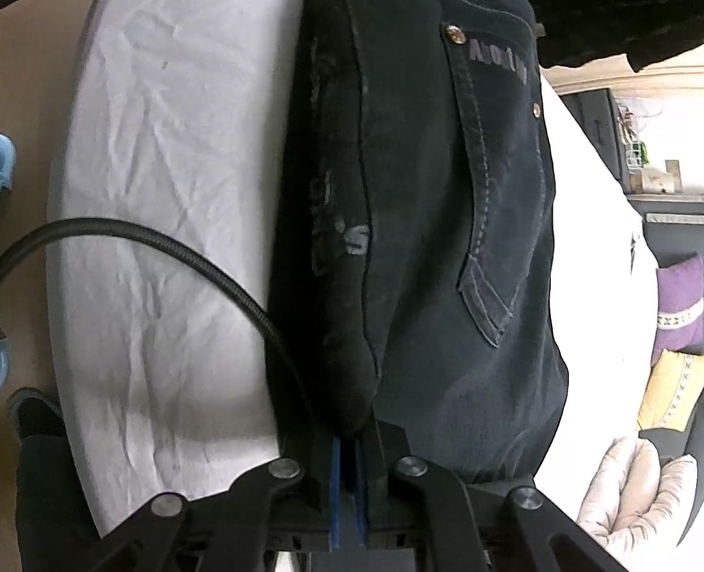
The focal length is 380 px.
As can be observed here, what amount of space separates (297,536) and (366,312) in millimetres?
73

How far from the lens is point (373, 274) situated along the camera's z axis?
0.422ft

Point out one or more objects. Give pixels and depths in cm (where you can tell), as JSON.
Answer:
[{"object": "pants", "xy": [434, 186], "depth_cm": 15.5}, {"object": "bed", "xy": [174, 186]}, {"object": "black cable", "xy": [13, 254]}]

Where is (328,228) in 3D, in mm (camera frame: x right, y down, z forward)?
(-8, -19, 124)

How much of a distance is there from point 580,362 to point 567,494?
0.400m

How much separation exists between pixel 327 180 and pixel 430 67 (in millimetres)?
76

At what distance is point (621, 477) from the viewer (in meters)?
0.986

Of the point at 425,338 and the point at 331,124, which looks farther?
the point at 425,338

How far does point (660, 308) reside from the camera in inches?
47.96

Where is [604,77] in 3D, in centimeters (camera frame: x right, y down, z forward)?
(117.4, -95.4, 127.9)

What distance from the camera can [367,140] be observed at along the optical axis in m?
0.129

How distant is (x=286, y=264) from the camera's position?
0.448ft

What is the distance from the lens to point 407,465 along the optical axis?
87mm

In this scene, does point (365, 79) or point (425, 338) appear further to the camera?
point (425, 338)

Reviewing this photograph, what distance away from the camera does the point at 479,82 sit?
15.7 centimetres

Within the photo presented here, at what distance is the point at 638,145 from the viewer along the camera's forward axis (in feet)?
4.901

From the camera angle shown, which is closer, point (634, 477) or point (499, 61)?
point (499, 61)
